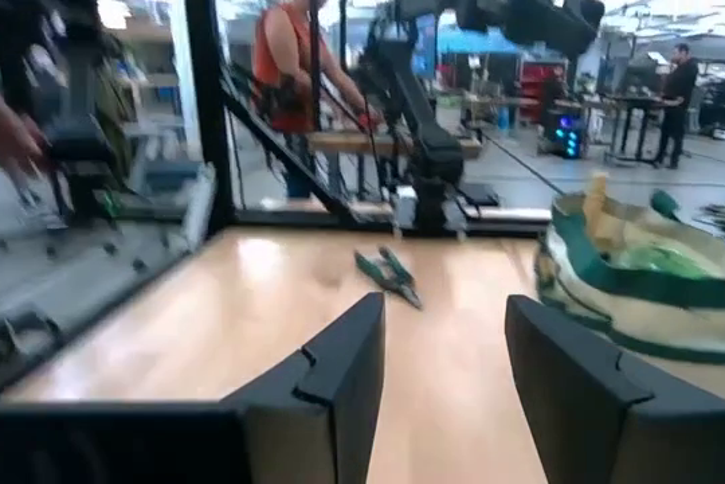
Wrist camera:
Input: Project the fingertip-to-bag at [651, 281] vector onto the approach axis: how long is it? Answer in m. Digits only.
Output: 0.138
Input: Must the jaws be moved left so they line up with the bag at [651, 281]?
Output: no
